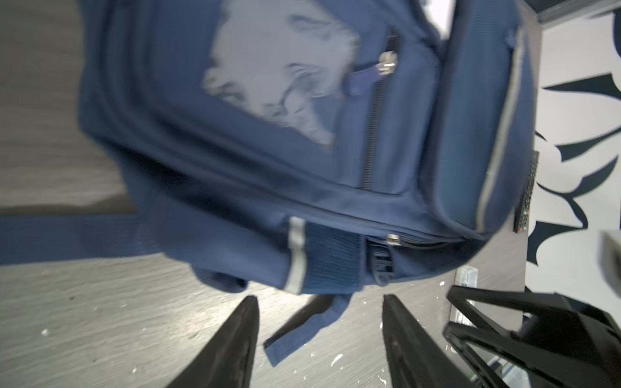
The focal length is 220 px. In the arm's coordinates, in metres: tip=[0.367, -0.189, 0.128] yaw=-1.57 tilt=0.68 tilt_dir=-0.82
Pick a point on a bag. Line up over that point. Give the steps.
Bag: at (318, 142)
Where the gripper would land: (269, 268)
Gap right in the image ≈ 0.029 m
Gap up in the image ≈ 0.078 m
Image right, in the arm's axes = (cos(yaw), sin(yaw)) = (cos(-1.57), sin(-1.57)) = (0.001, -1.000)
Image up, in the arm's axes = (-sin(yaw), cos(yaw)) = (1.000, 0.001)
Move = gap right * image right + gap up * image up = 0.029 * (0.001, -1.000) + 0.078 * (1.000, 0.001) = (0.078, -0.029) m
New position = tip + move = (0.367, -0.189) + (0.078, -0.029) = (0.445, -0.218) m
Distance to move = sqrt(0.078^2 + (-0.029)^2) = 0.083 m
Already lined up (within 0.02 m)? 0.083 >= 0.02, so no
